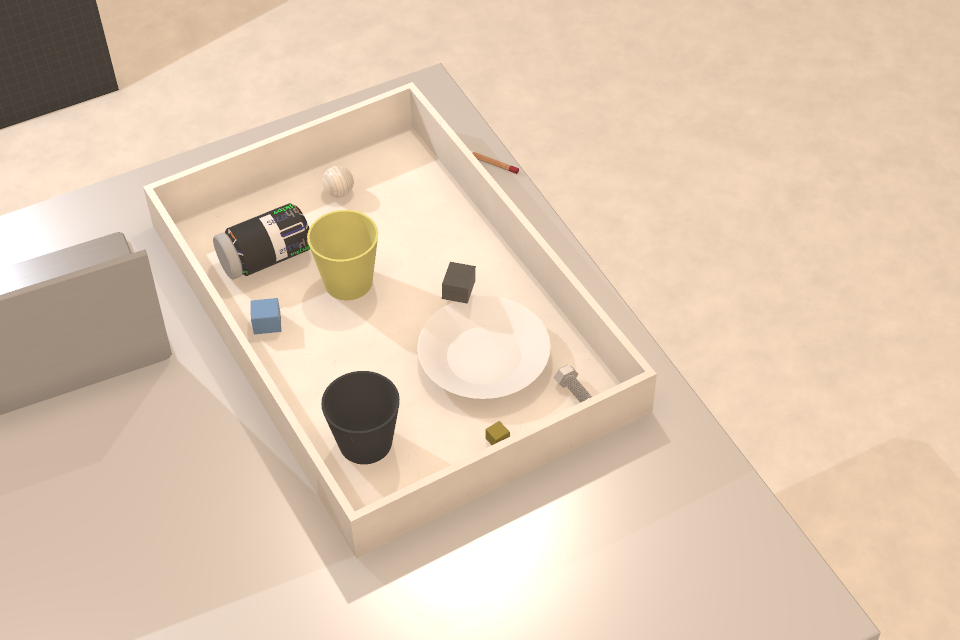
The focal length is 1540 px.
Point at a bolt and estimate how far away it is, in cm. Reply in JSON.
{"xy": [571, 382], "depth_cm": 185.8}
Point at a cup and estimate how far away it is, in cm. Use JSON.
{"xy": [362, 412], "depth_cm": 183.3}
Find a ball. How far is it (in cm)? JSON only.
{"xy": [338, 181], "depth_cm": 206.2}
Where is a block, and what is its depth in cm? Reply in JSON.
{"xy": [265, 316], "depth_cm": 191.7}
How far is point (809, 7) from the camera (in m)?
3.411
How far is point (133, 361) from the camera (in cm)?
189.0
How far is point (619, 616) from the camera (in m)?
1.675
